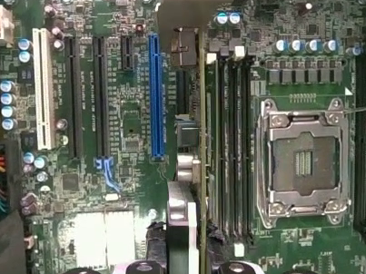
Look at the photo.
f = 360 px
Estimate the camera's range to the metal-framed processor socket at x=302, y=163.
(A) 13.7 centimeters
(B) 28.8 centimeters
B
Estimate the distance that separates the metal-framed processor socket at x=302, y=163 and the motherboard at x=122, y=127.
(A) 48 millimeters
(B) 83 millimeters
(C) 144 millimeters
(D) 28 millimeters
C
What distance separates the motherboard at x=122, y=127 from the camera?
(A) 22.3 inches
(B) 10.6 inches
B
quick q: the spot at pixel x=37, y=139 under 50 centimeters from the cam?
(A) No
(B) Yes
B
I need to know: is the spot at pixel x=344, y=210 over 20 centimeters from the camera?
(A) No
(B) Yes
B
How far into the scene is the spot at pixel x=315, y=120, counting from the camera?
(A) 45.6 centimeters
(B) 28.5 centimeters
B
